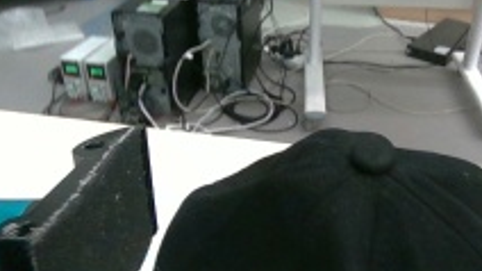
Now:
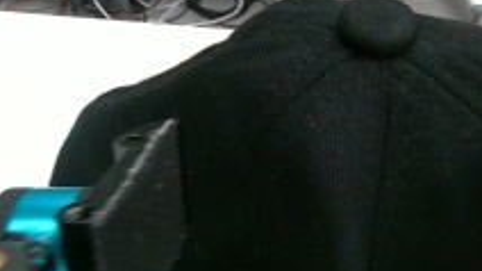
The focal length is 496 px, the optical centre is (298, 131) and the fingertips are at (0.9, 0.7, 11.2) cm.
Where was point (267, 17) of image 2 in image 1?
[308, 145]
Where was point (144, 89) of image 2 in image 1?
[228, 188]
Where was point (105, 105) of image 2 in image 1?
[203, 197]
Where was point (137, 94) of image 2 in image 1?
[224, 190]
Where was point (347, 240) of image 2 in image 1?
out of view
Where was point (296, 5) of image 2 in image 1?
[326, 139]
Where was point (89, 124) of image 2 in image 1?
[192, 207]
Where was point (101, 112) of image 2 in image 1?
[199, 201]
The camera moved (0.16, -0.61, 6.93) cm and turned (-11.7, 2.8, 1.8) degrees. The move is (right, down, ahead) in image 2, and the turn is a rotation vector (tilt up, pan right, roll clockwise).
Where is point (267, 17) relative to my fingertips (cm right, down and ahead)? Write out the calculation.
In image 1: (308, 145)
Lens distortion: small
With the camera's turn undone = (308, 145) rotated by (11.7, -2.8, -1.8) degrees = (282, 43)
Shift in y = 43 − 17 = 26 px
Pixels from centre = 43 − 131 = -88 px
Depth = (focal length × move down − pixels from centre × move ahead) / shift = (496 × (-0.61) − (-88) × 6.93) / 26 = (-302.56 − (-609.84)) / 26 = 307.28 / 26 = 11.8 cm
Right of the camera = (x − centre x) × depth / focal length = (267 − 298) × 11.8 / 496 = -0.7 cm
Down from the camera = (y − centre y) × depth / focal length = (17 − 131) × 11.8 / 496 = -2.7 cm
Offset = (right, down, depth) − fingertips = (-0.7, -2.7, 11.8) − (0.9, 0.7, 11.2) = (-1.6, -3.4, 0.6) cm
Between the fingers? no
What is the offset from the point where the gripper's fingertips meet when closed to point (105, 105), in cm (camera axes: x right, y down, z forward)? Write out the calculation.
In image 1: (203, 197)
Lens distortion: small
With the camera's turn undone = (203, 197) rotated by (11.7, -2.8, -1.8) degrees = (179, 99)
Shift in x = 179 − 105 = 74 px
Pixels from centre = 179 − 298 = -119 px
Depth = (focal length × move right − pixels from centre × move ahead) / shift = (496 × 0.16 − (-119) × 6.93) / 74 = (79.36 − (-824.67)) / 74 = 904.03 / 74 = 12.2 cm
Right of the camera = (x − centre x) × depth / focal length = (105 − 298) × 12.2 / 496 = -4.7 cm
Down from the camera = (y − centre y) × depth / focal length = (105 − 131) × 12.2 / 496 = -0.6 cm
Offset = (right, down, depth) − fingertips = (-4.7, -0.6, 12.2) − (0.9, 0.7, 11.2) = (-5.6, -1.3, 1.0) cm
Between the fingers? no
